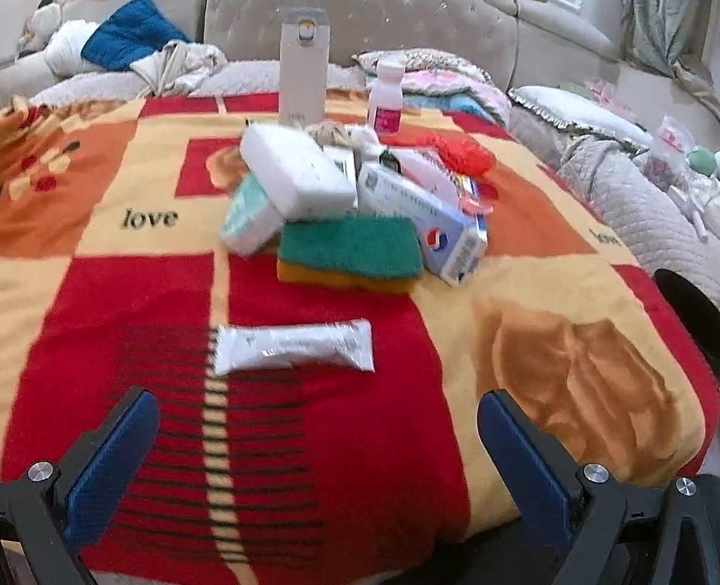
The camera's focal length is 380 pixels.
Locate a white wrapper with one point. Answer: (294, 346)
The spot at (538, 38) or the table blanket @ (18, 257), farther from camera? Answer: spot at (538, 38)
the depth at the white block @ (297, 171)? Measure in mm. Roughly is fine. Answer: 242
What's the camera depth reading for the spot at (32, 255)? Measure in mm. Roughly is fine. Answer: 233
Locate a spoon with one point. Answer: No spoon in this image
